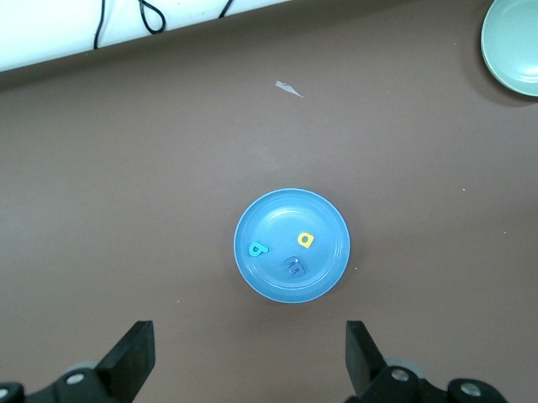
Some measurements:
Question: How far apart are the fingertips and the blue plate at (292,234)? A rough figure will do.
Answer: 16 in

